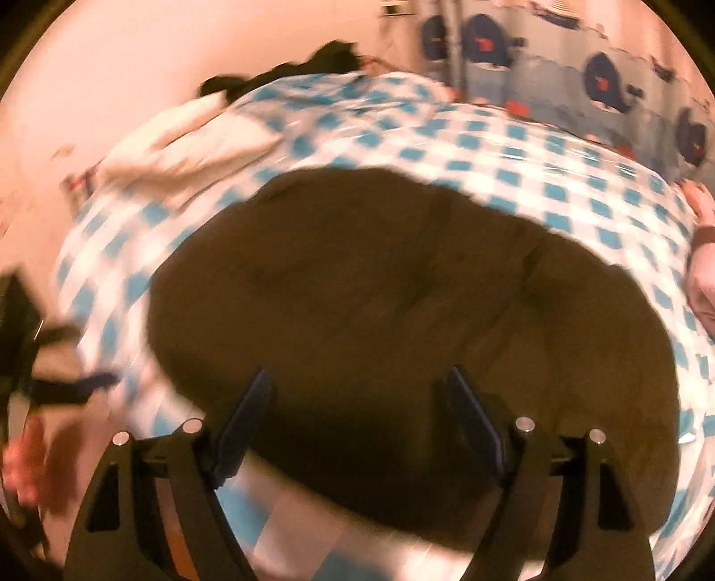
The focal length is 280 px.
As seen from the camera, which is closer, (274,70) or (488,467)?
(488,467)

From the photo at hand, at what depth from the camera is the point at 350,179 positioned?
310 mm

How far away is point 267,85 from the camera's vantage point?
52.9cm

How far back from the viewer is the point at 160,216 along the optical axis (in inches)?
15.78

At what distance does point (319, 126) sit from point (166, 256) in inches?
18.18

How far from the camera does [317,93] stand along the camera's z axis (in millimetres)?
572

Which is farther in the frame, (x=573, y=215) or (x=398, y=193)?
(x=573, y=215)

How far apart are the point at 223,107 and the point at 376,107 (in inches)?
15.66

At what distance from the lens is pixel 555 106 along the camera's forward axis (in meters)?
0.587

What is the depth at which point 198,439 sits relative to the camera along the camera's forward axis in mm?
65

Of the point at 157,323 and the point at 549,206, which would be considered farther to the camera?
the point at 549,206

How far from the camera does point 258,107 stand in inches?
21.22

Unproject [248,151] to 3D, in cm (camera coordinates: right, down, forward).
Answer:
(-23.2, -31.4, 48.7)

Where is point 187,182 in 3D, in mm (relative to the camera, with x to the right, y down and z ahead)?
(-324, -222, 412)

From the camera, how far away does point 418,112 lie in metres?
0.637

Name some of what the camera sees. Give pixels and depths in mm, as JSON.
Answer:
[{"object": "white quilt", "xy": [188, 139], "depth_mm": 381}]

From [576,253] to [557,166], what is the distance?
1.382 ft

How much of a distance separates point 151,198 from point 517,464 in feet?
1.959
